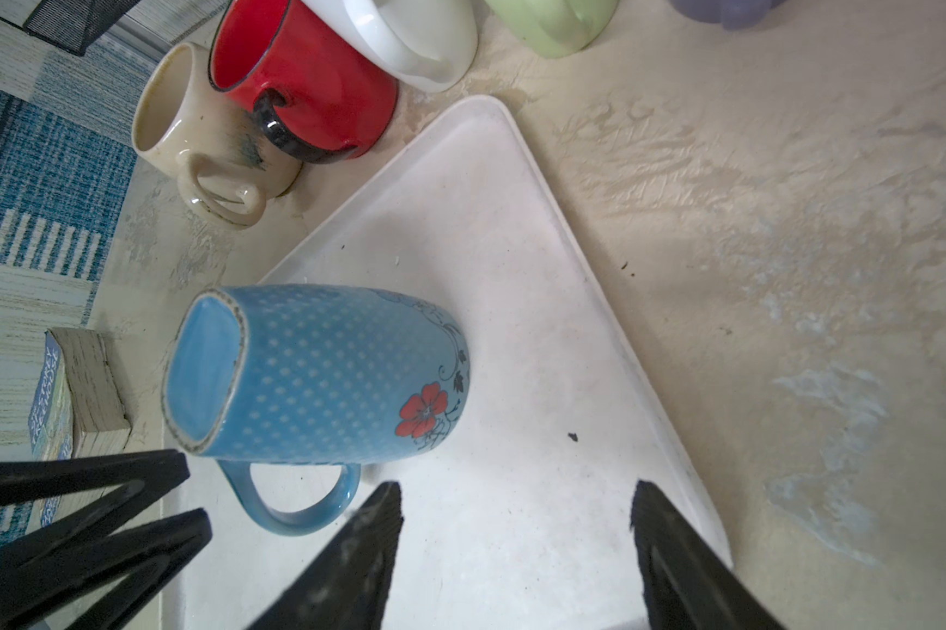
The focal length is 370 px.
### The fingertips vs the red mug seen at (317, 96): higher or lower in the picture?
lower

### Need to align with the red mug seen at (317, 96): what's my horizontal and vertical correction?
left by 124 mm, up by 90 mm

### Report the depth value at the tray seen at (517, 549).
169 mm

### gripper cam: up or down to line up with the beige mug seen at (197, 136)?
up

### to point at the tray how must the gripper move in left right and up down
right by 2 mm, down by 85 mm

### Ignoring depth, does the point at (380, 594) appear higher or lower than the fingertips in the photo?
lower

